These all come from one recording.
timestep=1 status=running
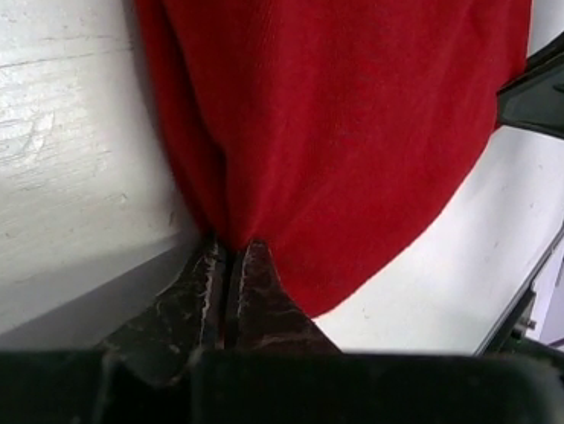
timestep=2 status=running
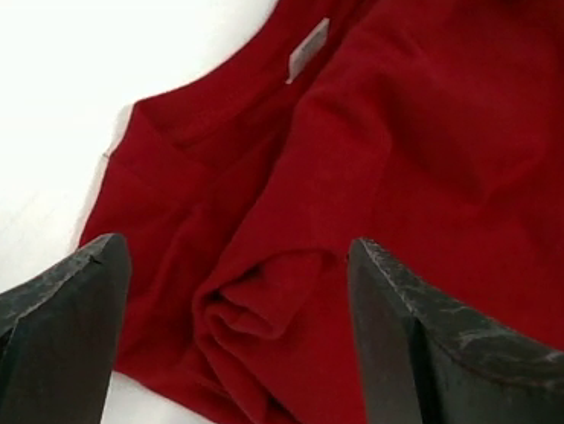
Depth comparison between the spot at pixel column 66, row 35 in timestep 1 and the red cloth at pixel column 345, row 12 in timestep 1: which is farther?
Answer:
The red cloth at pixel column 345, row 12 in timestep 1, by depth.
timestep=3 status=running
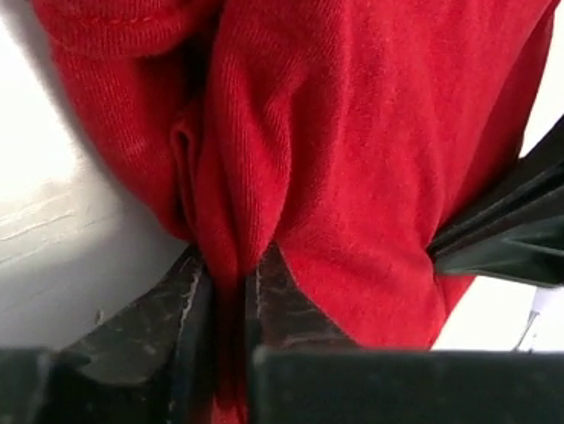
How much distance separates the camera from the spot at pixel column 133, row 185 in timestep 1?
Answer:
12.4 cm, roughly.
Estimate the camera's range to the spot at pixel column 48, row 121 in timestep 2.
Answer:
About 25.4 cm.
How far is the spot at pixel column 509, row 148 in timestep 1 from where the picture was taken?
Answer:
It's about 39.0 cm away.
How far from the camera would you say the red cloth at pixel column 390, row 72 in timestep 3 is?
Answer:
Around 15.5 cm.
